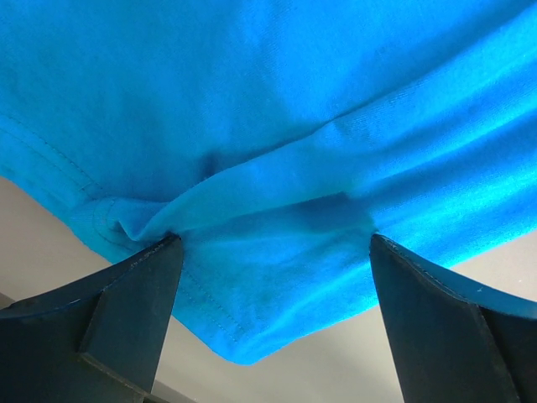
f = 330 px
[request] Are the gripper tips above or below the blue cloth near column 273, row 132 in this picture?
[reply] below
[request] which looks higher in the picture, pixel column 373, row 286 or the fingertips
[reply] the fingertips
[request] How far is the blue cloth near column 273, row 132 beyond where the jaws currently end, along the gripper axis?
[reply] 1.7 centimetres
